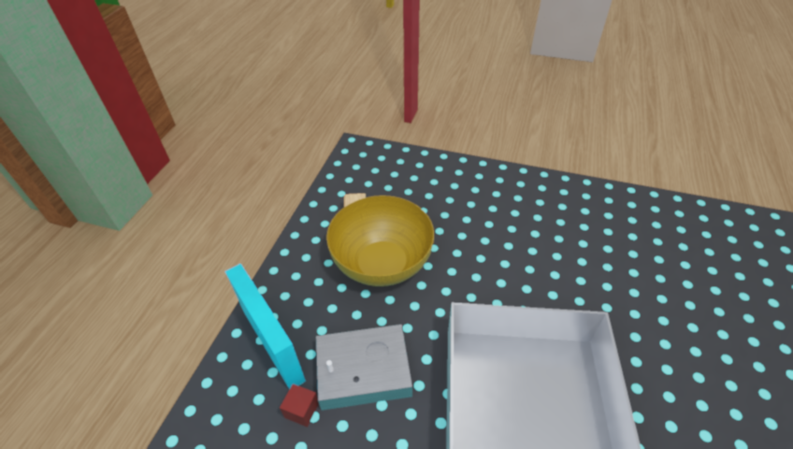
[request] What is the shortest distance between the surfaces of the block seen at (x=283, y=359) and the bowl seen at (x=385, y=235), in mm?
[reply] 112 mm
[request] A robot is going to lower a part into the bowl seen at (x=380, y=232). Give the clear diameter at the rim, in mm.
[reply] 151 mm
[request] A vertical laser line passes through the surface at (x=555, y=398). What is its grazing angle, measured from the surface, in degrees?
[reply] 90°
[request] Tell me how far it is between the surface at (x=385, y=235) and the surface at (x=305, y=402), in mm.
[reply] 292 mm
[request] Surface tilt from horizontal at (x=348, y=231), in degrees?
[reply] 54°
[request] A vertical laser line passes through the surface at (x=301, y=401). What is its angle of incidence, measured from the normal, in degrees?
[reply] 0°
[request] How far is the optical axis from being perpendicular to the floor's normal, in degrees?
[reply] 48°
